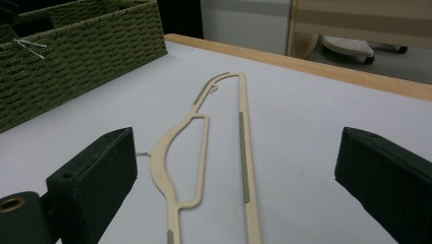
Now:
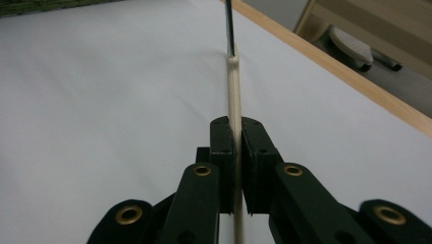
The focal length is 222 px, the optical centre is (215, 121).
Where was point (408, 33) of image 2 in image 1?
[390, 17]
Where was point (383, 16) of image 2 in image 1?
[360, 12]
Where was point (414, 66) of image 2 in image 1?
[411, 43]
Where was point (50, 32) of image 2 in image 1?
[81, 109]
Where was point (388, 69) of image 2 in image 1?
[394, 54]
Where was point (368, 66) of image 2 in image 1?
[371, 58]
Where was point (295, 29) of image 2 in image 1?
[287, 50]
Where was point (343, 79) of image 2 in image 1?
[319, 74]
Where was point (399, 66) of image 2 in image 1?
[404, 48]
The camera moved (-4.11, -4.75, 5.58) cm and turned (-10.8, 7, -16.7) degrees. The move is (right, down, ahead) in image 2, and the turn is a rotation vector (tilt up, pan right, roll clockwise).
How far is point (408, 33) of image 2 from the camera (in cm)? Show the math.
In image 1: (390, 17)
Lens distortion: small
With the camera's turn undone = (390, 17) rotated by (10.8, -7, 16.7) degrees = (390, 27)
Parallax in x = 390 - 408 = -18 px
Pixels from centre = 390 - 215 = 175 px
Depth = (focal length · move right - pixels from centre · move ahead) / parallax = (222 · (-4.11) - 175 · 5.58) / (-18) = (-912.42 - 976.5) / (-18) = -1888.92 / (-18) = 104.9 cm
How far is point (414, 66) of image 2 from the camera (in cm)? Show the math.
In image 1: (411, 43)
Lens distortion: small
With the camera's turn undone = (411, 43) rotated by (10.8, -7, 16.7) degrees = (396, 59)
Parallax in x = 396 - 414 = -18 px
Pixels from centre = 396 - 215 = 181 px
Depth = (focal length · move right - pixels from centre · move ahead) / parallax = (222 · (-4.11) - 181 · 5.58) / (-18) = (-912.42 - 1009.98) / (-18) = -1922.4 / (-18) = 106.8 cm
